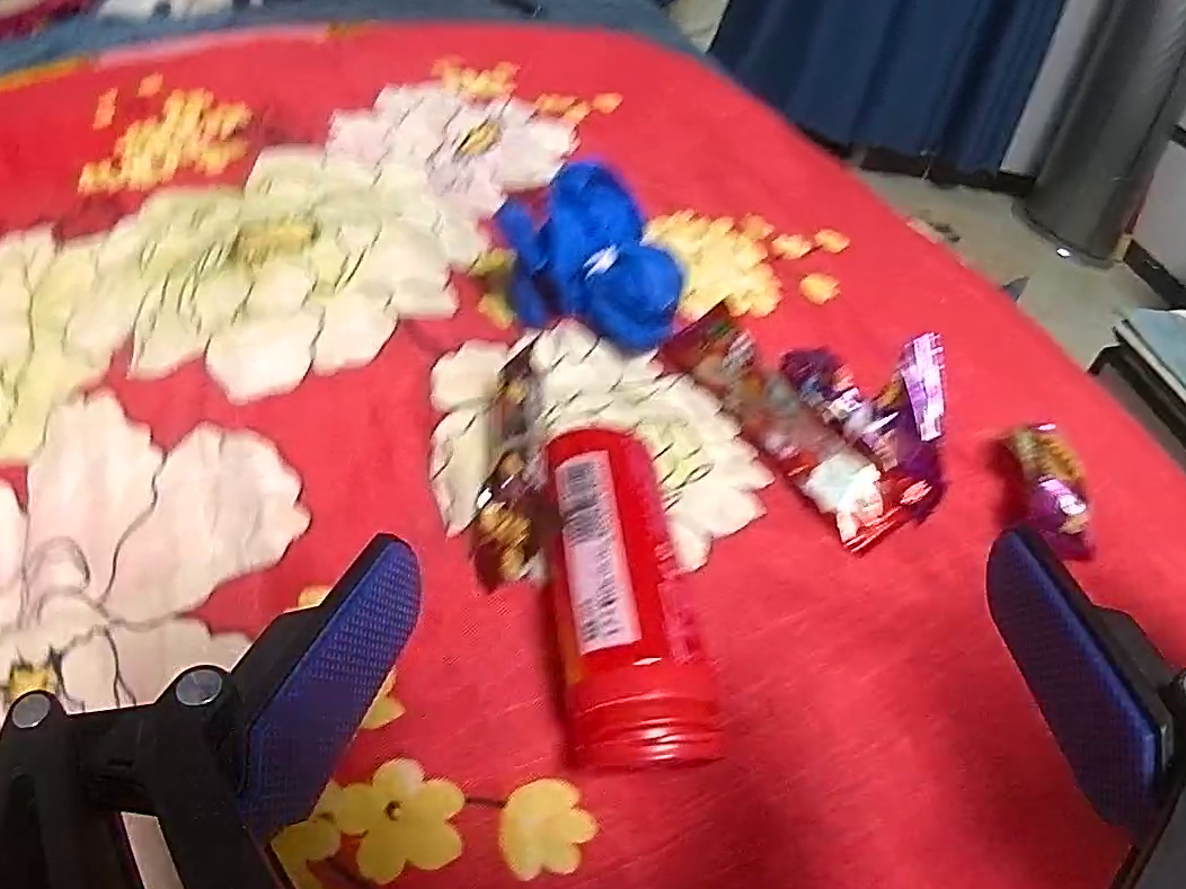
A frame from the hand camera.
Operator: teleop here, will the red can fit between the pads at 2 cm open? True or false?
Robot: False
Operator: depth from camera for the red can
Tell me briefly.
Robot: I'd estimate 13.4 cm.
